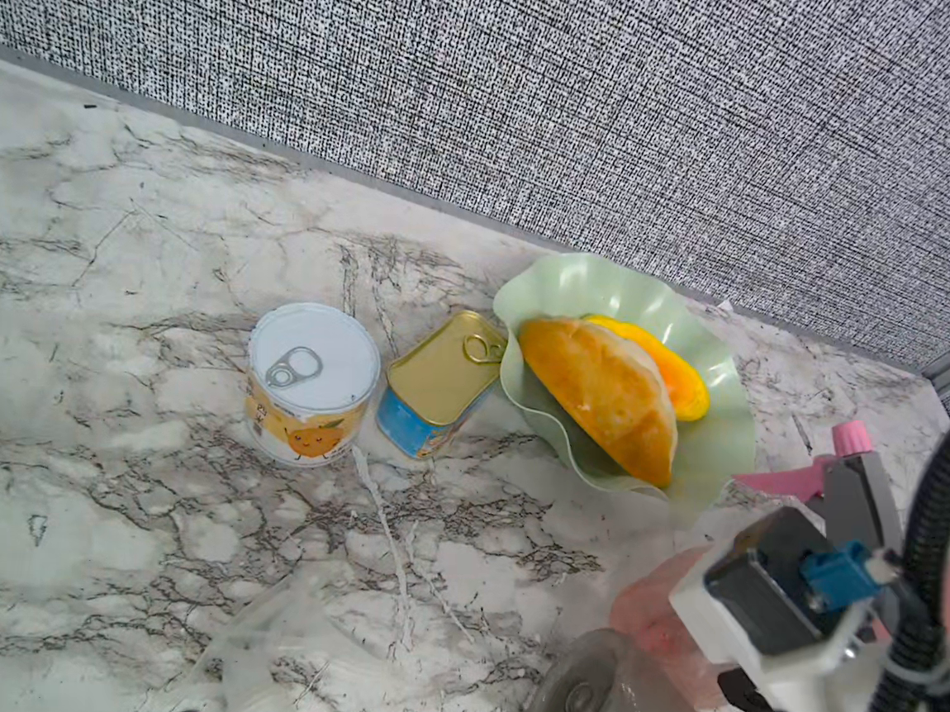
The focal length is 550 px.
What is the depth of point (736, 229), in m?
0.58
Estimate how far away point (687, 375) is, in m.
0.45
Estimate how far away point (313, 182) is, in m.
0.47
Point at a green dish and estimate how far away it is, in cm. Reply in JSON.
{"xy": [580, 284], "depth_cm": 47.6}
